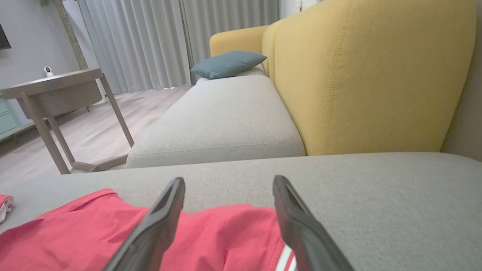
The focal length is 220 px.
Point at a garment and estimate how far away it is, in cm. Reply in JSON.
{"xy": [228, 251], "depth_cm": 18.5}
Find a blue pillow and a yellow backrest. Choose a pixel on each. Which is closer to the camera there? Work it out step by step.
Blue pillow: pixel (222, 66), depth ≈ 160.0 cm
Yellow backrest: pixel (370, 60), depth ≈ 43.3 cm
Comparison: 43.3 < 160.0
Closer to the camera: yellow backrest
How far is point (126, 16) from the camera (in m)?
3.314
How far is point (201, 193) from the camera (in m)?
0.365
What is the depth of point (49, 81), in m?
0.899
